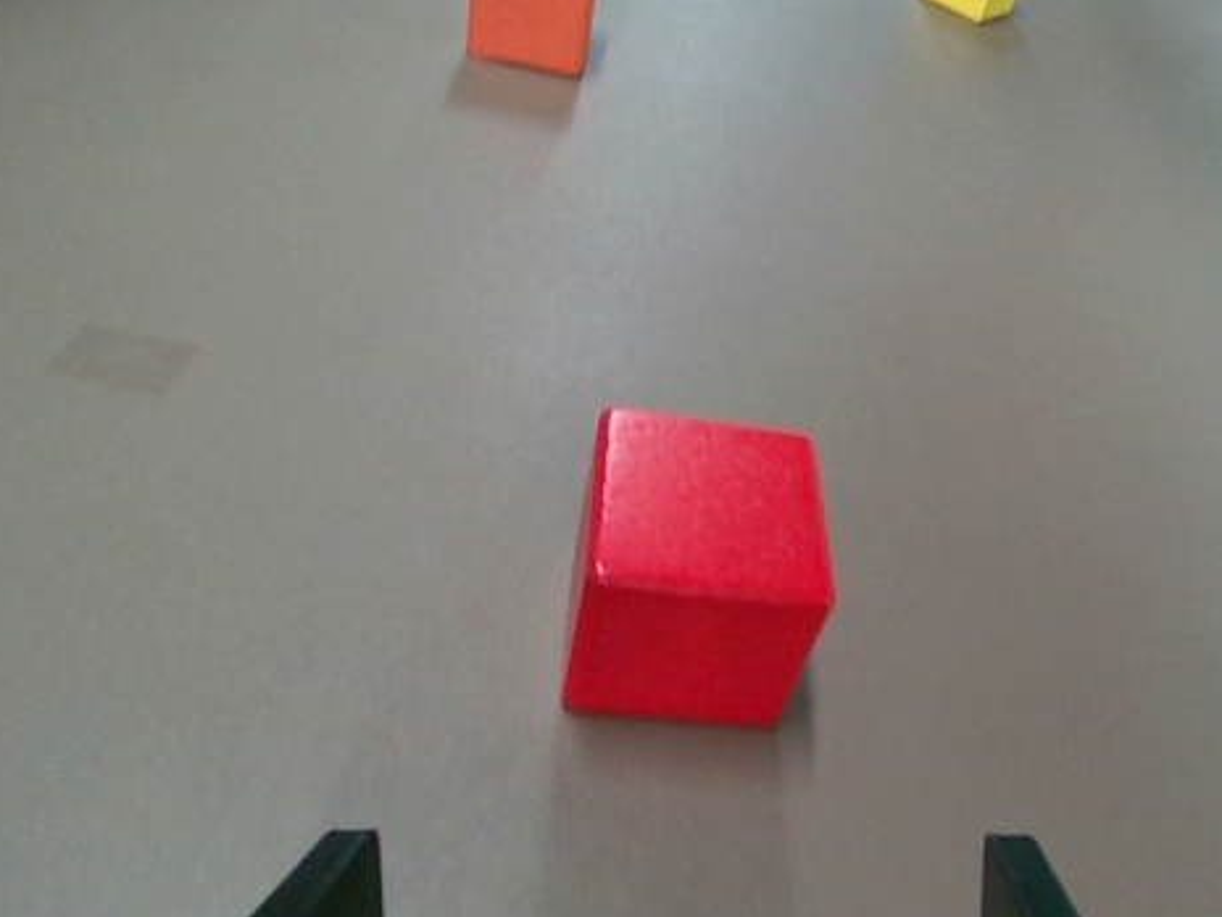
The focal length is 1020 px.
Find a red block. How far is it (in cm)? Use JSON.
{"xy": [701, 599], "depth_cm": 20.1}
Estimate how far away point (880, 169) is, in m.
0.46
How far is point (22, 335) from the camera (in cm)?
26.4
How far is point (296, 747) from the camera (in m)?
0.20
